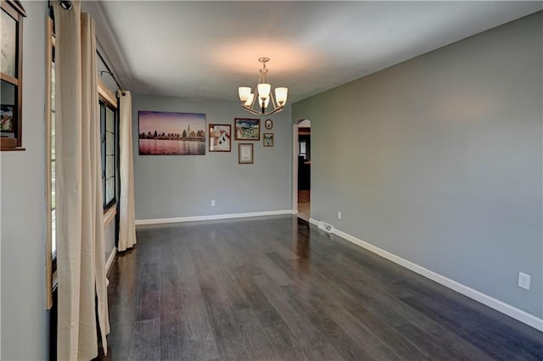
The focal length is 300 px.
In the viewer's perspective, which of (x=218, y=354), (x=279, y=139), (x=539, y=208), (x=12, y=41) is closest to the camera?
(x=12, y=41)

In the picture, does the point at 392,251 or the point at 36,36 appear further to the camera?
the point at 392,251

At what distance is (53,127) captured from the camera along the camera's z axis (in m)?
1.97

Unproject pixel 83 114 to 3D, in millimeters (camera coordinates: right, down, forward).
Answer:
(-1161, -406, 1880)

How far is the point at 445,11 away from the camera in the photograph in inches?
93.9

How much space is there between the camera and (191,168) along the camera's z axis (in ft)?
20.3

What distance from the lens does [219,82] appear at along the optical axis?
4.74 meters

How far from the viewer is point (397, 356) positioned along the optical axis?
6.88 ft

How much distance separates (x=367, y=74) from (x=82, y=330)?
167 inches

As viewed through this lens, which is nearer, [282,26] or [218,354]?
[218,354]

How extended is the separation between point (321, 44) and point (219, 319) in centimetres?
275

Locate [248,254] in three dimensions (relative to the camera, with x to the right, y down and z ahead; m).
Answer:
(-0.32, 1.02, 4.17)

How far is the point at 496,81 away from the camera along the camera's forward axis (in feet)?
9.04

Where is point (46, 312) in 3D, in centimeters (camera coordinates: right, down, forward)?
(-129, 75, 174)

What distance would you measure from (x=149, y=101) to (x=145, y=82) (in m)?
1.12

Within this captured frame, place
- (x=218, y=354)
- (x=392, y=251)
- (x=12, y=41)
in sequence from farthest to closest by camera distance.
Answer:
(x=392, y=251)
(x=218, y=354)
(x=12, y=41)

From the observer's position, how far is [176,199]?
6.12m

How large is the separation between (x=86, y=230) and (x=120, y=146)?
2725 millimetres

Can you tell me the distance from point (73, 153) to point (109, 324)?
4.69ft

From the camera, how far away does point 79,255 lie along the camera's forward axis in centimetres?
181

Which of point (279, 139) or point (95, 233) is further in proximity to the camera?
point (279, 139)

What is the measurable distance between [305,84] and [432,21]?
2422 millimetres

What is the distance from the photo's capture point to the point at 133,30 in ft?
8.95
